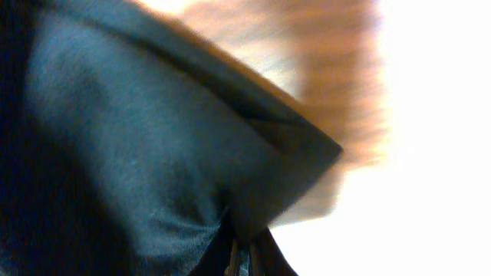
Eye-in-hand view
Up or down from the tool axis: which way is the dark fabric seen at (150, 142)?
Up.
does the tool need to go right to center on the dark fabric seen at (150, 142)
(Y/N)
N.
